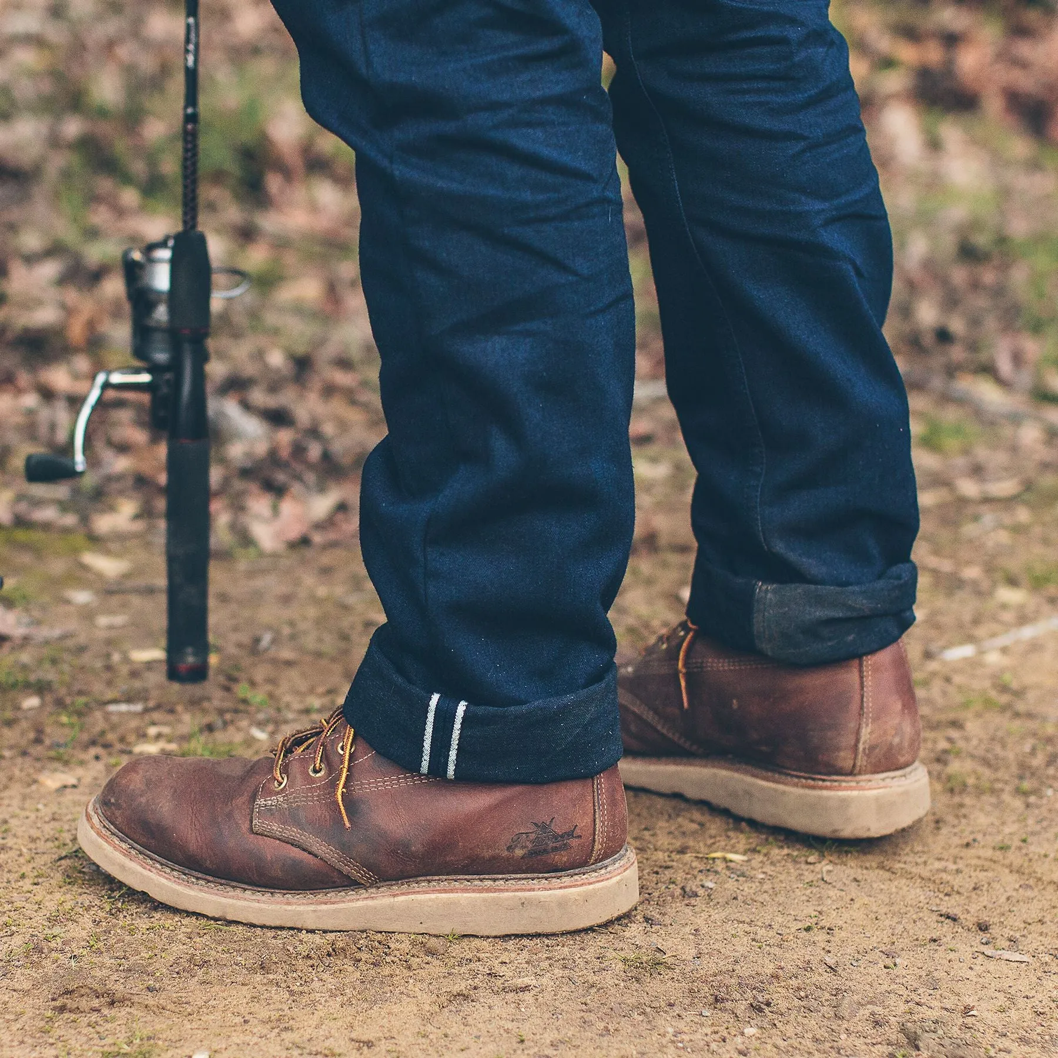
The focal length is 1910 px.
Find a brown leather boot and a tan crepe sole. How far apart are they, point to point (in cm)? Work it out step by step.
Brown leather boot: at (361, 842), depth ≈ 102.1 cm
Tan crepe sole: at (386, 897), depth ≈ 102.5 cm
Offset in the image plane ≈ 3.3 cm
Depth offset = 102.5 - 102.1 = 0.4 cm
Total distance = √(offset in the image plane² + depth offset²) = √(3.3² + 0.4²) = 3.3 cm
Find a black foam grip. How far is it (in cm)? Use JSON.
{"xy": [188, 560], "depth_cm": 132.0}
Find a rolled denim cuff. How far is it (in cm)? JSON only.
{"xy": [485, 729], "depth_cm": 98.5}
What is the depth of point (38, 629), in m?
1.438
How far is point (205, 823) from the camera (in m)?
1.045
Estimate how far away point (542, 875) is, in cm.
102.6
